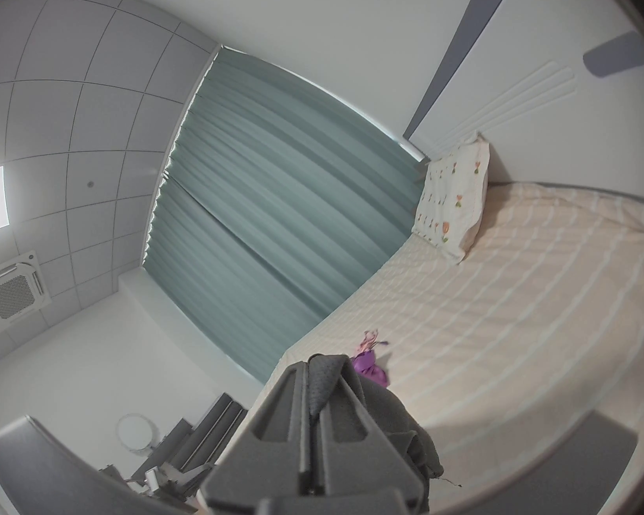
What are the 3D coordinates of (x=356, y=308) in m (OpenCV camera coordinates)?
(0.211, 0.310, 1.225)

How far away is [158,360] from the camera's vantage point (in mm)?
2122

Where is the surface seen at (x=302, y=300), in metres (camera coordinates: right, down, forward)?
(-0.196, 0.426, 1.983)

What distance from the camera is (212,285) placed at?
7.524 feet

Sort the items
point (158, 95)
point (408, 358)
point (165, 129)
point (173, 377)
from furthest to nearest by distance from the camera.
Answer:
1. point (173, 377)
2. point (165, 129)
3. point (158, 95)
4. point (408, 358)

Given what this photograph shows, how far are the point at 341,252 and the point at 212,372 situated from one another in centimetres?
239.1

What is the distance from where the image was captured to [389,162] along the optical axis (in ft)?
4.844

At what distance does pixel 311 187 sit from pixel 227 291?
156.0 cm

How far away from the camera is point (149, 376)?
6.244 ft

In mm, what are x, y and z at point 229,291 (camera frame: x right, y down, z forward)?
(-1088, 400, 2241)

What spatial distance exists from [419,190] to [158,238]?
10.427 feet

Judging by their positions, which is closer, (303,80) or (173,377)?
(303,80)

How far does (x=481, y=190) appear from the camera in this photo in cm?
53.9

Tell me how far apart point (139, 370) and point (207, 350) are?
1.030 meters

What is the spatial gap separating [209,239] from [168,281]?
4.014 feet

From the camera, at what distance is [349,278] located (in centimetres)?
183.9

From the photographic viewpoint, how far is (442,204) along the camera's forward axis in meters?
0.747

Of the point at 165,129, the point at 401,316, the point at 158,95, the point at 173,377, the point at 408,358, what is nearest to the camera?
the point at 408,358

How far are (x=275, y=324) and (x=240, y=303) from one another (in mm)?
488

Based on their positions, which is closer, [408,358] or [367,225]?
[408,358]

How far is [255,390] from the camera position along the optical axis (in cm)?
251.1

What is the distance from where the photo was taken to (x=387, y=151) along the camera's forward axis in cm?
145.2
